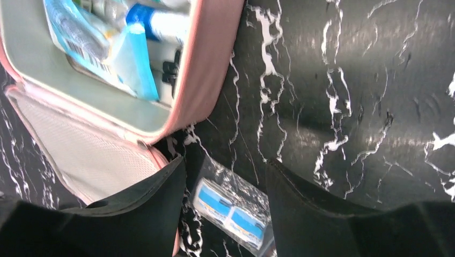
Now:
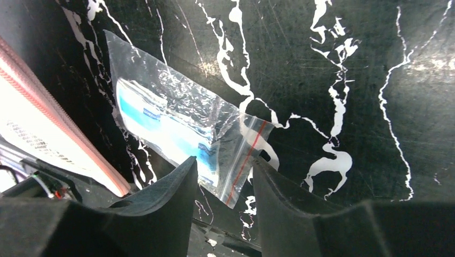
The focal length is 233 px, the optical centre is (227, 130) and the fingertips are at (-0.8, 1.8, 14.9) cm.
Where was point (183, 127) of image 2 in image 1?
[247, 214]
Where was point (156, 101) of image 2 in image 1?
[229, 196]
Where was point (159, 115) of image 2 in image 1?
[231, 205]
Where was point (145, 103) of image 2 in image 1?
[222, 196]
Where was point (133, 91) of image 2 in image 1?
[214, 188]
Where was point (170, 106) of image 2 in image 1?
[239, 201]
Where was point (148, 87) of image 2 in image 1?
[223, 187]
